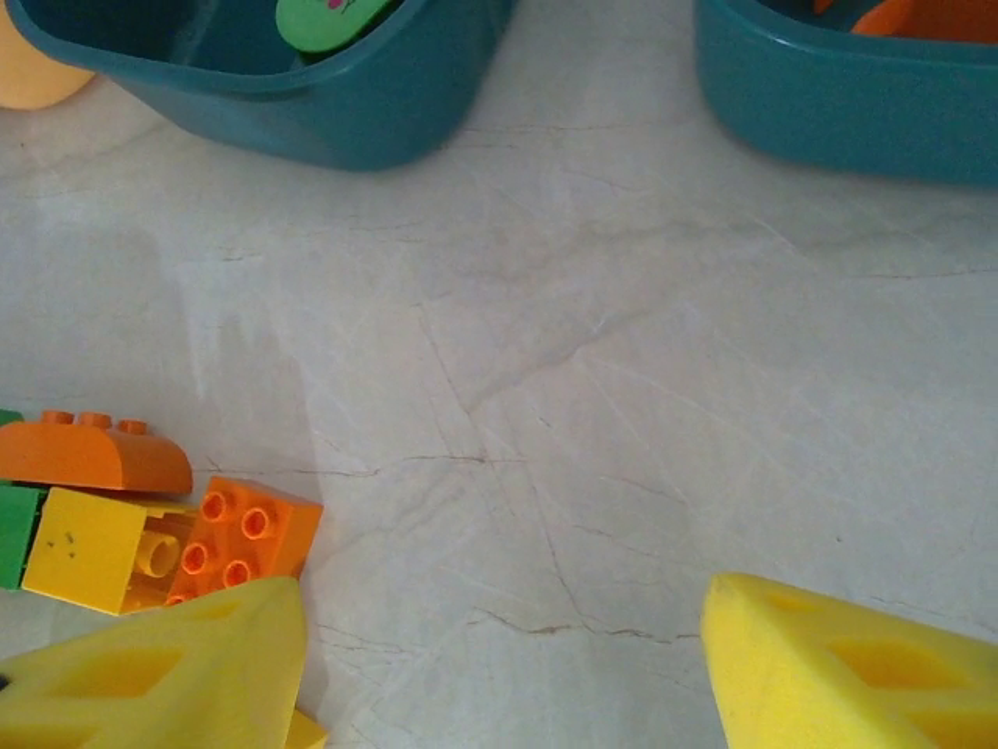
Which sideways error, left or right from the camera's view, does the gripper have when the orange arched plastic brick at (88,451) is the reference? Right
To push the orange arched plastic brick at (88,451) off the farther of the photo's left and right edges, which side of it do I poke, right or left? Left
